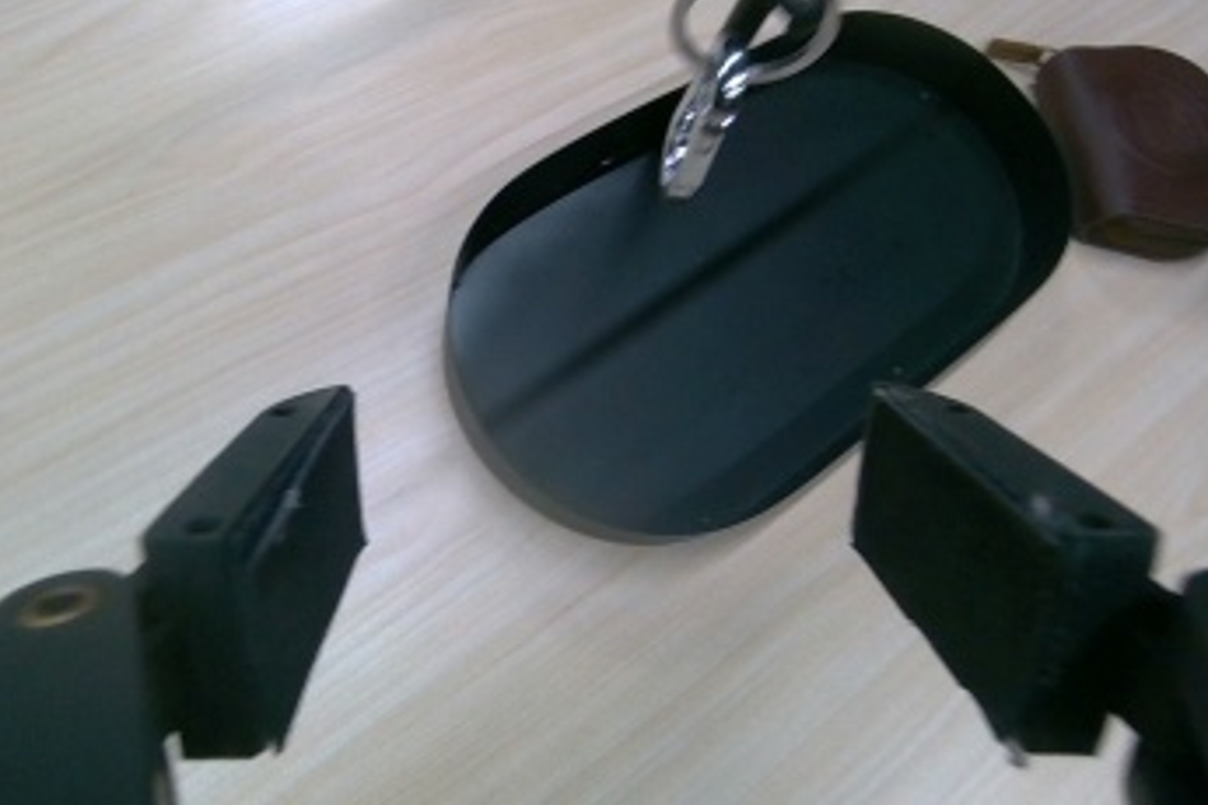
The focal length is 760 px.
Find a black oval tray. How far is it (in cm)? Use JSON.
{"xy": [677, 330], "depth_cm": 30.8}
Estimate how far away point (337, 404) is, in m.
0.097
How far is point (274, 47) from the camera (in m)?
0.322
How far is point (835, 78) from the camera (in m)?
0.362
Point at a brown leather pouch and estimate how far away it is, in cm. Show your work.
Pixel: (1167, 183)
Edge pixels: (1122, 46), (1183, 258)
Size in pixels = sqrt((1183 - 1122)^2 + (258 - 46)^2) = 221 px
True size: about 10.7 cm
Distance from the camera = focal length * true size / size in pixels = 760 * 10.7 / 221 = 36.8 cm
